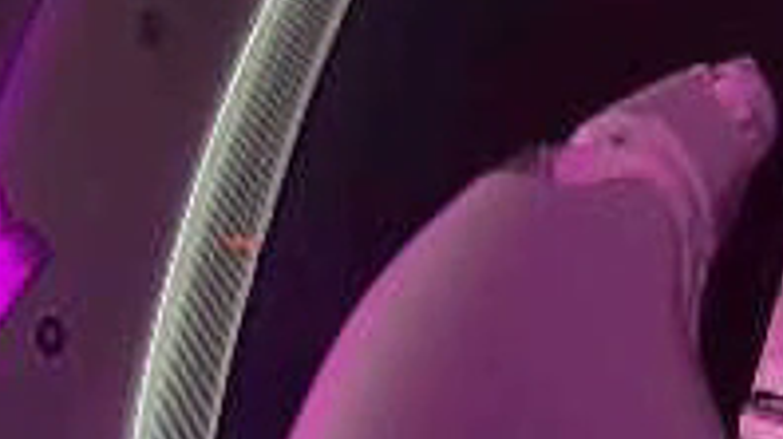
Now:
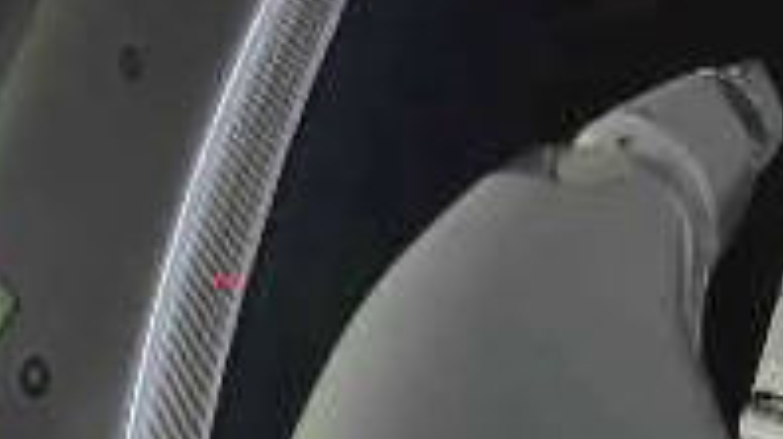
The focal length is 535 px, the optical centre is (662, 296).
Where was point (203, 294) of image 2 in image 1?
[220, 255]
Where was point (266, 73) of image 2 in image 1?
[283, 39]
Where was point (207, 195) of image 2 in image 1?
[223, 159]
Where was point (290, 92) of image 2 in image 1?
[306, 59]
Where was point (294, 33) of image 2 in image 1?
[310, 0]
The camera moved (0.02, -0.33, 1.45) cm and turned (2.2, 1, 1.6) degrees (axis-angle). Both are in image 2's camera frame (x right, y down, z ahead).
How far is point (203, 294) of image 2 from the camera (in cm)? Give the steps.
Same point in image 1: (220, 255)
Lens distortion: too large to triangulate
Estimated depth ≈ 92.1 cm
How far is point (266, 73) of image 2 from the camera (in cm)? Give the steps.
Same point in image 1: (283, 39)
Lens distortion: too large to triangulate
Estimated depth ≈ 108.3 cm
